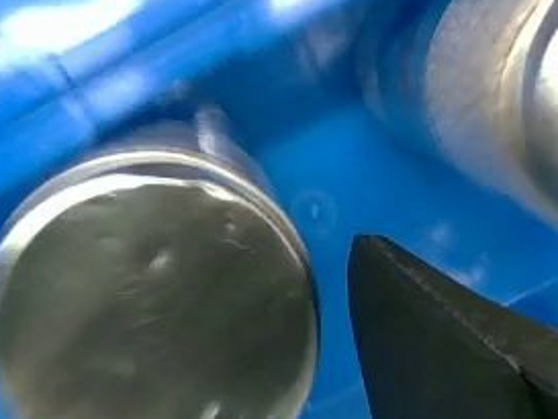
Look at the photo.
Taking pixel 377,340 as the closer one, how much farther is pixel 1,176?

3.9 cm.

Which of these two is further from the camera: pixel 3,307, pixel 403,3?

Pixel 403,3.

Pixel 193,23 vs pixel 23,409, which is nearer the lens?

Pixel 23,409.

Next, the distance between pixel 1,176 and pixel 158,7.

5.2 cm.

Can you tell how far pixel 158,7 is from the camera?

16.9 cm.

